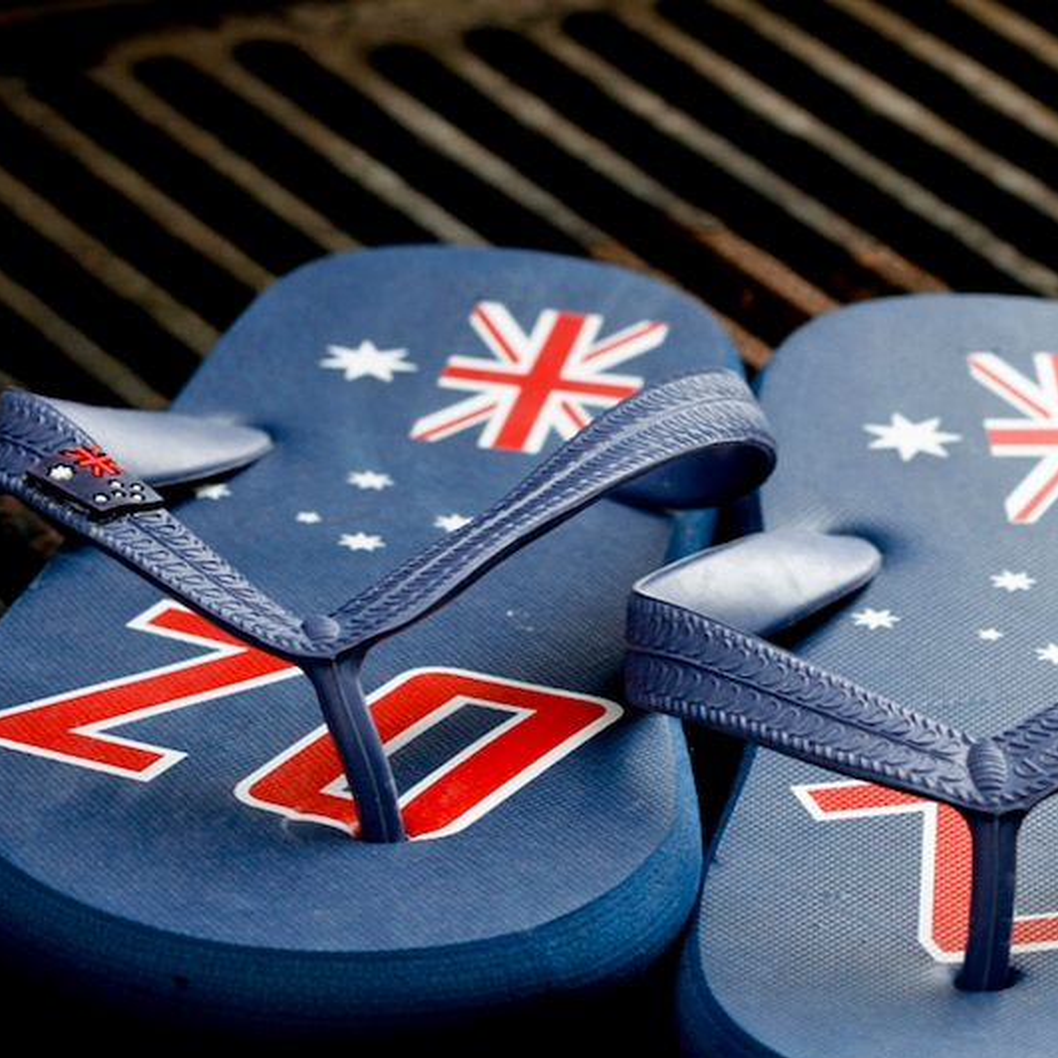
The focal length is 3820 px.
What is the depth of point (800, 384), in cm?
66.5
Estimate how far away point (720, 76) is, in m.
0.809
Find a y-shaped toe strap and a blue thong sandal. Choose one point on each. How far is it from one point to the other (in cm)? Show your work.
Y-shaped toe strap: pixel (412, 587), depth: about 56.0 cm
Blue thong sandal: pixel (454, 712), depth: about 58.2 cm
Difference across the image: about 2.0 cm
Depth difference = 58.2 - 56.0 = 2.2 cm
Straight-line distance = sqrt(difference across the image^2 + depth difference^2) = sqrt(2.0^2 + 2.2^2) = 3.0 cm
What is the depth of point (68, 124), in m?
0.787
